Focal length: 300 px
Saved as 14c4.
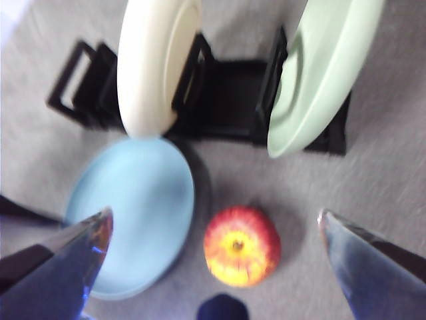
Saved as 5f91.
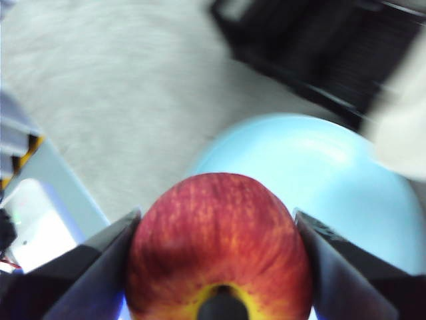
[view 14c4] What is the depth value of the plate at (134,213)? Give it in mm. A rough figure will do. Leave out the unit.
387
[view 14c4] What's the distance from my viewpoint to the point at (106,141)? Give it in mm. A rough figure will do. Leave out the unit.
464
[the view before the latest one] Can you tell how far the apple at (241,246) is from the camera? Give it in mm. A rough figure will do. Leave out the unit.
260
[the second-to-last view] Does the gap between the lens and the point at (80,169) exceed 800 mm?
No
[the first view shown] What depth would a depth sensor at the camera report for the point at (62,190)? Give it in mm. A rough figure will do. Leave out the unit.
461
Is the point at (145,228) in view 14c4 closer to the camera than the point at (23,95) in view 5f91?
Yes
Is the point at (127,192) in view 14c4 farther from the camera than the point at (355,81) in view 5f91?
Yes
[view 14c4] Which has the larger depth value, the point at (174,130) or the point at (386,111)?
point at (174,130)
